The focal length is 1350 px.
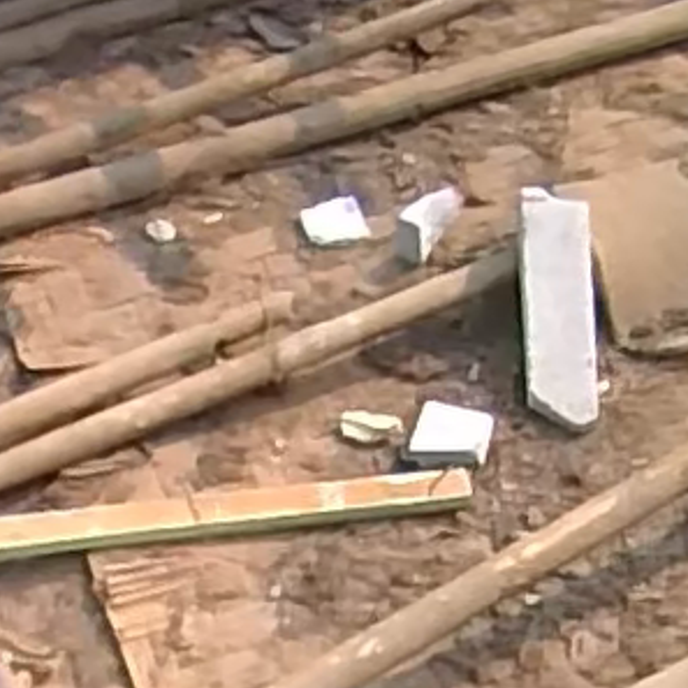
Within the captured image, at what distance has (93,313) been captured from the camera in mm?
1595

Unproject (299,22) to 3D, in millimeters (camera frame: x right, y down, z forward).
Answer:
(-69, -502, 2061)

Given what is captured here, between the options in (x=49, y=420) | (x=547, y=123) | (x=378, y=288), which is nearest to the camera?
(x=49, y=420)

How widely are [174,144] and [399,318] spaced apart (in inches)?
16.35

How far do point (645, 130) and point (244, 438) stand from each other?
734mm

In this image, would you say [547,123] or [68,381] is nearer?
[68,381]

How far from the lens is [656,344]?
5.087 feet

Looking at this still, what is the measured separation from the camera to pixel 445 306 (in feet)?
5.140

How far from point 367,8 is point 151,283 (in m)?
0.664

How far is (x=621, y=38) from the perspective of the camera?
193.9cm

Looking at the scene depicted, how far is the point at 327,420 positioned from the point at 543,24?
2.671 ft

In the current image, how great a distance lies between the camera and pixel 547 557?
1225 mm

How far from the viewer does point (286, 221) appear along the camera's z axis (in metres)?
1.715

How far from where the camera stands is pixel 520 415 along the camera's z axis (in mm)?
1506

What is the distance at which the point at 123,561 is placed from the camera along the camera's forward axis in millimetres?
1354

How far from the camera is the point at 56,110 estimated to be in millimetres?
1885

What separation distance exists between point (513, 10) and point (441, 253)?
1.741ft

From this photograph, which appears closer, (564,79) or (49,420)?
(49,420)

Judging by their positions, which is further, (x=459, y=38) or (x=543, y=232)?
(x=459, y=38)

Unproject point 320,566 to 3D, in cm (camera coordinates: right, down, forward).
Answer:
(-2.3, 22.1, 137.4)

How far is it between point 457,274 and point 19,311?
521mm

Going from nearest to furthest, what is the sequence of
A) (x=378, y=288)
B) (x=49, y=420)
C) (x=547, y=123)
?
(x=49, y=420) → (x=378, y=288) → (x=547, y=123)

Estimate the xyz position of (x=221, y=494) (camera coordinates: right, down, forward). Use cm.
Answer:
(-12.7, 15.3, 140.5)
